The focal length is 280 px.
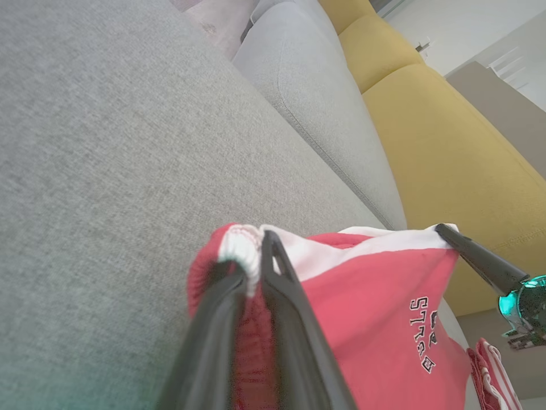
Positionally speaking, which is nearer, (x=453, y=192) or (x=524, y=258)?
(x=524, y=258)

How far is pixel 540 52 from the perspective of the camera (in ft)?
4.983

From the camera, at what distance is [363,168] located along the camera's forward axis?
62.9 centimetres

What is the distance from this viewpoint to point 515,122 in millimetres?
1170

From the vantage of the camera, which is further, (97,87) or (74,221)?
(97,87)

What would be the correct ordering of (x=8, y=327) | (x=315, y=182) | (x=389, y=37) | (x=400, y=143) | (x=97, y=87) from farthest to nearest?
1. (x=389, y=37)
2. (x=400, y=143)
3. (x=315, y=182)
4. (x=97, y=87)
5. (x=8, y=327)

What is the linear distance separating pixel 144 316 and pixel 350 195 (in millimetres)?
328

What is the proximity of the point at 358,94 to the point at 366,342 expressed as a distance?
1080 mm

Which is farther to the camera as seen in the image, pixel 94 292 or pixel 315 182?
pixel 315 182

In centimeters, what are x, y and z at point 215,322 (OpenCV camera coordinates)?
(-1.3, 2.7, 6.3)

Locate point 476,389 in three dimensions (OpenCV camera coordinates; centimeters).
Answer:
(29.7, 27.0, 39.8)

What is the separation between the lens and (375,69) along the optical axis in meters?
1.582

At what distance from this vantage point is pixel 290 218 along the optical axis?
8.00 inches

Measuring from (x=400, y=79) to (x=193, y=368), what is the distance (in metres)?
1.587

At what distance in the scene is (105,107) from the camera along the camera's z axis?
0.126m

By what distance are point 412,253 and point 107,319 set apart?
0.230 metres

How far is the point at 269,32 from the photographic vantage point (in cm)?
86.0

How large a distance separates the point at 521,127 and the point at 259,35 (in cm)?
107.8

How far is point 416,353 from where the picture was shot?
22.1cm

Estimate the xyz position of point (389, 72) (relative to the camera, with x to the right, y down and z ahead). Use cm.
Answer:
(61.0, -69.5, 152.0)

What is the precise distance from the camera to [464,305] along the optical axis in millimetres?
796

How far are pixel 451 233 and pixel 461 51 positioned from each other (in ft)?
6.287

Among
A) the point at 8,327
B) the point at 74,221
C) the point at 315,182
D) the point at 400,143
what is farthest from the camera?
the point at 400,143
